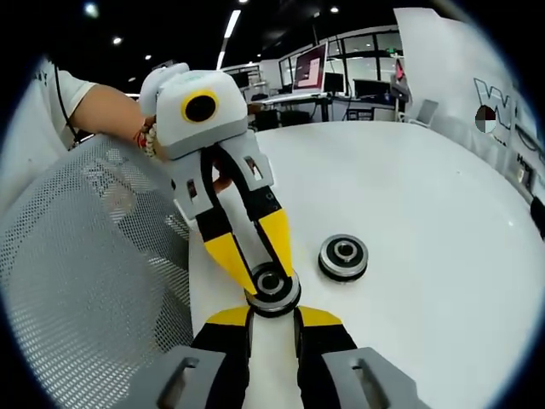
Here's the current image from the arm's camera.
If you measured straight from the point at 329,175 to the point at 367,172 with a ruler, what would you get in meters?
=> 0.07
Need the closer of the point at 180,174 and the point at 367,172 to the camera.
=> point at 180,174
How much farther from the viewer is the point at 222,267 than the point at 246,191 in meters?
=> 0.03
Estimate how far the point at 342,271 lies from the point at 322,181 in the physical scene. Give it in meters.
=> 0.17
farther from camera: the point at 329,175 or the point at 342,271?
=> point at 329,175
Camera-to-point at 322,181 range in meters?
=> 0.26
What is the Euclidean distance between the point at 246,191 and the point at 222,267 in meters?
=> 0.08
